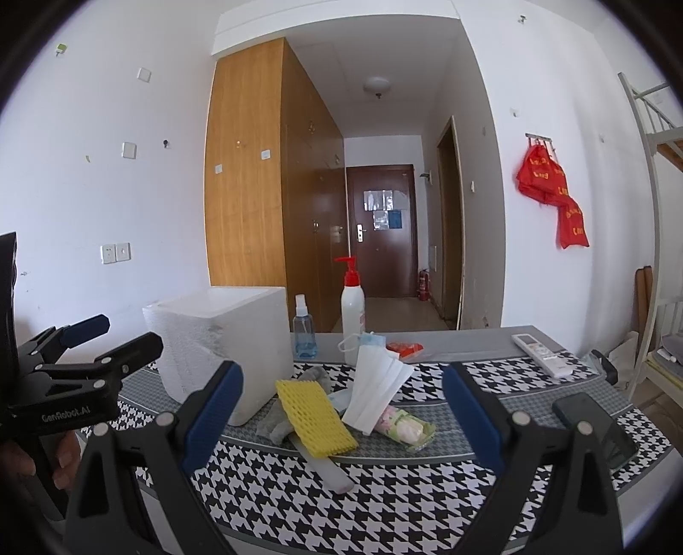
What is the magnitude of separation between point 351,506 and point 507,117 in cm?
171.8

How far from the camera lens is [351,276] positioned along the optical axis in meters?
0.463

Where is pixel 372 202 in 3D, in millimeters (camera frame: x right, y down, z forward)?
(448, -1309, 3734)

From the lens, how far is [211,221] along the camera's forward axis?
1558mm

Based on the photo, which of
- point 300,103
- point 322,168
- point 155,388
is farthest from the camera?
point 322,168

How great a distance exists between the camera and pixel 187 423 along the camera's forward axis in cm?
6.5

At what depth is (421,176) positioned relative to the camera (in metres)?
3.317

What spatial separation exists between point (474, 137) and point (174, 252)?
6.771 ft

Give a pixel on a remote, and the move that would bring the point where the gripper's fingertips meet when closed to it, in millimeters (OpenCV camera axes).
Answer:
(542, 354), offset (380, 85, 248)

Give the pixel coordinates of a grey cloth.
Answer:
[272, 425]

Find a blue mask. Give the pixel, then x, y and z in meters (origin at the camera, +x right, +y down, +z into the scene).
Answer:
(372, 340), at (0.044, 0.074, 0.376)

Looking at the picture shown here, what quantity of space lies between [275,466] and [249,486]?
42 mm

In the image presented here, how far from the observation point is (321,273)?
2354mm

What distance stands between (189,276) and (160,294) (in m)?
0.278

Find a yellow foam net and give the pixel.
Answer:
[314,412]

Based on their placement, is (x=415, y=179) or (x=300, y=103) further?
(x=415, y=179)

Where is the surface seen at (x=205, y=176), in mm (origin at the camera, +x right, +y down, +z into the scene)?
(-935, -779, 1497)

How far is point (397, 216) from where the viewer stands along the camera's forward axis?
12.181 feet

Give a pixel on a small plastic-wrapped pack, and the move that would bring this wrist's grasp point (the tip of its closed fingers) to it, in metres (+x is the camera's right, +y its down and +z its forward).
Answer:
(406, 425), offset (0.069, 0.110, 0.124)

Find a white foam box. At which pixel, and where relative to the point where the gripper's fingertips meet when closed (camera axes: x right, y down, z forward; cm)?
[231,346], offset (-13.4, 3.0, 16.1)

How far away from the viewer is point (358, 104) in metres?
2.481

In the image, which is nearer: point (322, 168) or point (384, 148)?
point (322, 168)

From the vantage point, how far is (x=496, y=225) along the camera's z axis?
1290 millimetres
